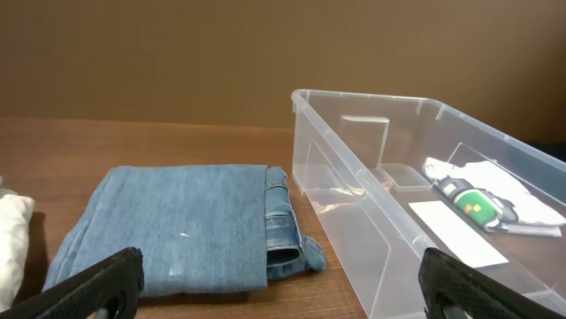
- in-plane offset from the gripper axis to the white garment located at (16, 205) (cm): left: 27.9 and down: 10.0
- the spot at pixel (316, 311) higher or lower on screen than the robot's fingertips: lower
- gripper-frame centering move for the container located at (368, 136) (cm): right: 14.4 and down: 10.7
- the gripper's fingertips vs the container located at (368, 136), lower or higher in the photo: lower
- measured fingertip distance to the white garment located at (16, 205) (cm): 34.4
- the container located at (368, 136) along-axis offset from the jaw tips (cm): 39.0
